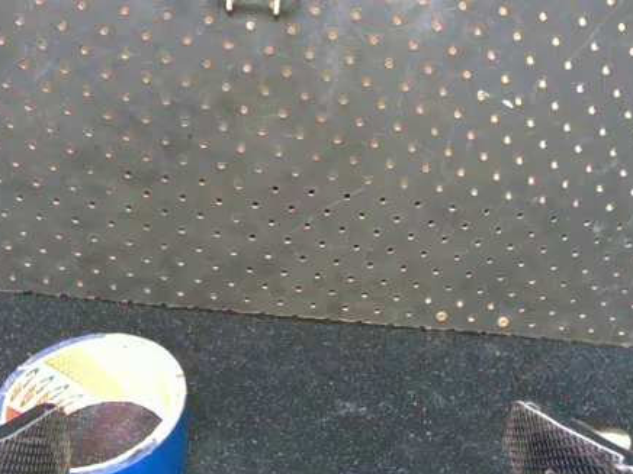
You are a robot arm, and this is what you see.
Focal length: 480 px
which way to nudge the arm for the pegboard at [463, 165], left or right
Use a full sentence.
=> For alignment with the pegboard at [463, 165], the direction of travel is right.
How far should you strafe to line up with the tape roll at [109, 376]? Use a full sentence.
=> Taken left-right from the claw, the tape roll at [109, 376] is located 10.8 centimeters left.
In gripper-forward terms, how far away is the tape roll at [109, 376] from the tips? Use a full sentence.
=> Ignoring sideways offset, the tape roll at [109, 376] is ahead of the fingertips along the gripper's pointing direction by 13.9 centimeters.
